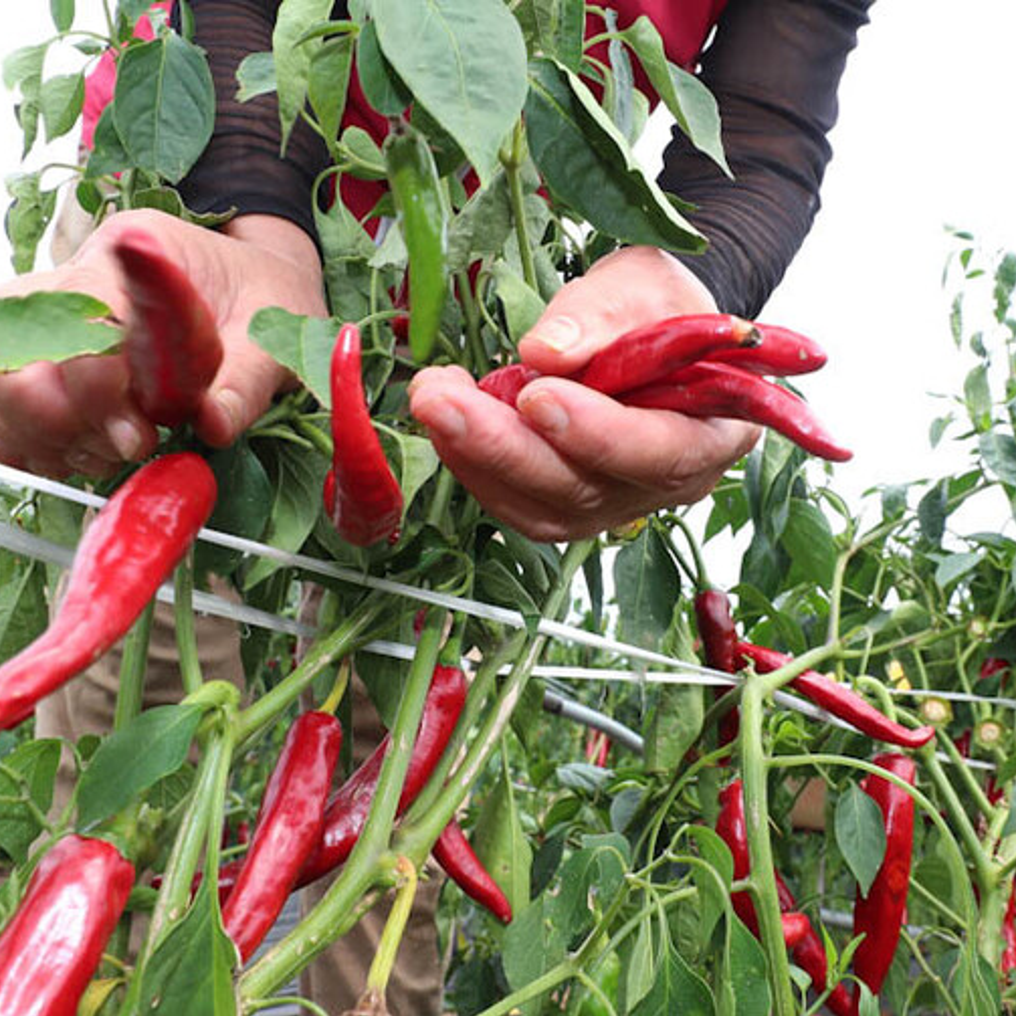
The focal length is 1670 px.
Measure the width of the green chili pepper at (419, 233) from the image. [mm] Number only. 14
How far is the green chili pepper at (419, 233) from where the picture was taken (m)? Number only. 0.591
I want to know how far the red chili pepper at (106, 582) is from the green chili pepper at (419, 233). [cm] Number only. 16.2
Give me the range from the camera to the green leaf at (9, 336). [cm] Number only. 52.1
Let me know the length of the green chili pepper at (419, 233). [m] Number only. 0.084
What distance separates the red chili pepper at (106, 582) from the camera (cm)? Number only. 57.0
